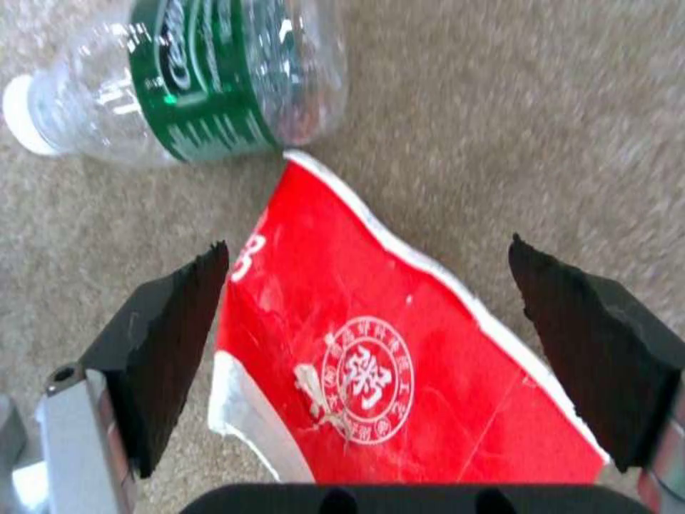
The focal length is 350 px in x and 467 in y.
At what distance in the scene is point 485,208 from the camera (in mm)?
172

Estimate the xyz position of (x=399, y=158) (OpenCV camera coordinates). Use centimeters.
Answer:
(3.0, -3.9, 18.4)

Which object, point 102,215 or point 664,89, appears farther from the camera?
point 102,215

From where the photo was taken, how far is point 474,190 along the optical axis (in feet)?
0.572

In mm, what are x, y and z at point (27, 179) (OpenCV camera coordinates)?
(-207, -38, 226)

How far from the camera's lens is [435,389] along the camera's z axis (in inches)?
6.38

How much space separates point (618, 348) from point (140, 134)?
0.188 meters

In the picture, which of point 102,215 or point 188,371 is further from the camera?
point 102,215

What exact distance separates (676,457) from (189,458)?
7.74 inches

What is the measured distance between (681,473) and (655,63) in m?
0.164

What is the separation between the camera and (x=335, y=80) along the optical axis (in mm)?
161

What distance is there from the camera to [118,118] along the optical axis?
6.34 inches

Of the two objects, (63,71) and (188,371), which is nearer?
(188,371)

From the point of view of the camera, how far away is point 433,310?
166 millimetres

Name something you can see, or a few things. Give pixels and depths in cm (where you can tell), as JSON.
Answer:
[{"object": "flattened red-and-white carton", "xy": [399, 350], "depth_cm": 16.5}, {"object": "clear green-labelled bottle", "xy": [193, 78]}]

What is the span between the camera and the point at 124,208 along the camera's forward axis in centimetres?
21.1

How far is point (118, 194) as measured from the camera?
21.3 centimetres

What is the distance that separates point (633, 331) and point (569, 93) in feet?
0.423
